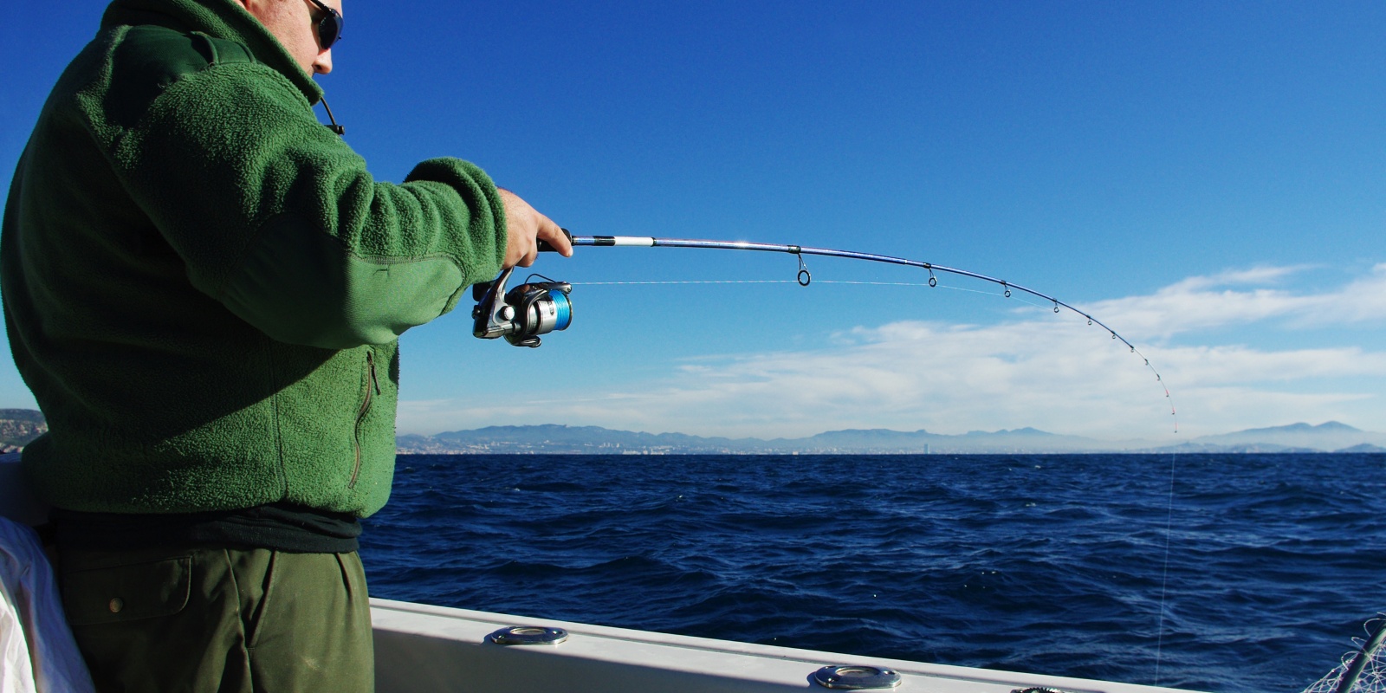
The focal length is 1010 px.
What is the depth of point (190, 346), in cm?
106.2
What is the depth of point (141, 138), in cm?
97.1
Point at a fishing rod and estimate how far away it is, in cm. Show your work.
Location: (554, 301)
Endpoints: (477, 290), (1159, 373)
Apparent size = sqrt((1159 - 477)^2 + (373 - 290)^2) = 687 px
Real size ≈ 113.0 cm
Distance = focal length * real size / apparent size = 1010 * 113.0 / 687 = 166.1 cm
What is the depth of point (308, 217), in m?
0.956
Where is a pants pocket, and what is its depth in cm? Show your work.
Location: (126, 591)
Endpoints: (62, 602), (191, 581)
Apparent size = sqrt((191 - 62)^2 + (602 - 581)^2) = 131 px
Real size ≈ 14.2 cm
Distance = focal length * real size / apparent size = 1010 * 14.2 / 131 = 109.5 cm
